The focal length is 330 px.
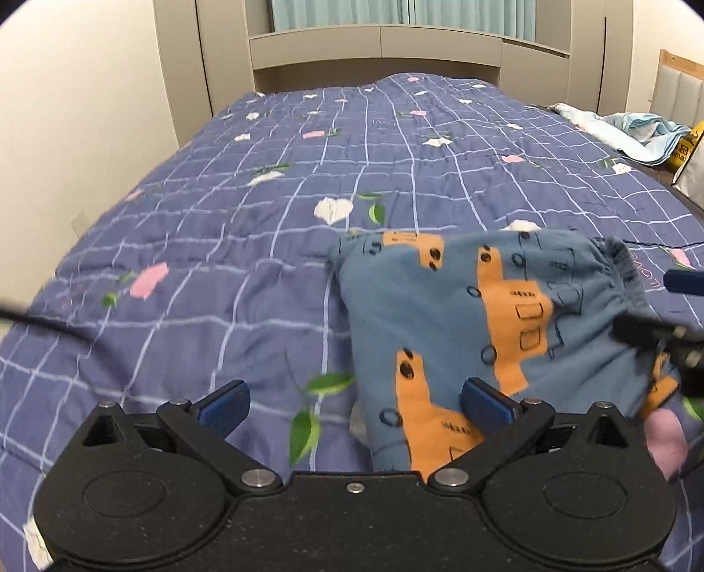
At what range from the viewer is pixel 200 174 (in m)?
0.459

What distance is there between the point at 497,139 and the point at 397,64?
1.439 m

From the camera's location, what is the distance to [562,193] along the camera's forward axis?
1.095 feet

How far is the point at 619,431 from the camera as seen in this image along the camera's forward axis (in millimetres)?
65

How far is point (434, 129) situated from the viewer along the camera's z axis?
1.865 ft

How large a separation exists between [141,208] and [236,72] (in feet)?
5.122

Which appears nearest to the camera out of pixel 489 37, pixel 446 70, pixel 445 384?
pixel 445 384

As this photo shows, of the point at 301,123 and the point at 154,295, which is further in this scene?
the point at 301,123

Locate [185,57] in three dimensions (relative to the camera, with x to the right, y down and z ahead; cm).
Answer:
(-96.7, -137.9, 128.1)

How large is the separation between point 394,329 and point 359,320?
0.018m

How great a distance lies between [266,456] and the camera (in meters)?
0.147

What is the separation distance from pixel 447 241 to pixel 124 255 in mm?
333

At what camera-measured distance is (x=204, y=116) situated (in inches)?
61.31

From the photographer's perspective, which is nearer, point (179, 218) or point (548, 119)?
point (179, 218)

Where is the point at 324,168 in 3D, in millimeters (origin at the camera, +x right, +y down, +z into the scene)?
(-45, -184, 428)

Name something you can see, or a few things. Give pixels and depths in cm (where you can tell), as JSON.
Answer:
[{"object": "black cable", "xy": [39, 323]}, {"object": "light blue cloth", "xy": [616, 127]}, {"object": "bag", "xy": [691, 163]}, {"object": "purple quilt", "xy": [308, 198], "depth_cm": 35.4}]

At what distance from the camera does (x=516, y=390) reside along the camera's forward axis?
150mm

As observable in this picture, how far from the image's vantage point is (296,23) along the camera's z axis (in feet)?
5.036
